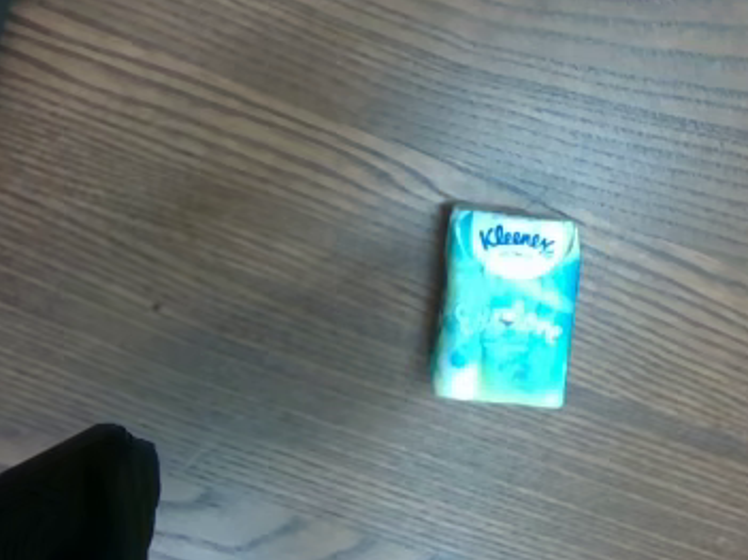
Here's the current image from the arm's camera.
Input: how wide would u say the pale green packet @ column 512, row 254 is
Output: 5 centimeters
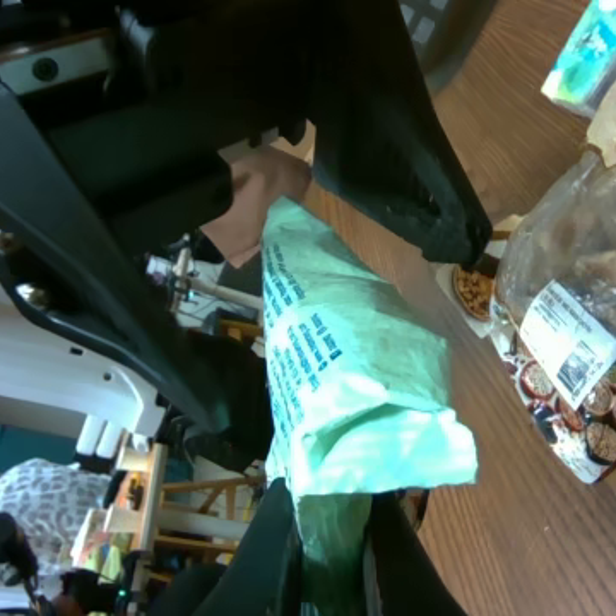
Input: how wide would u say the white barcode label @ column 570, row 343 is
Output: 3 centimeters
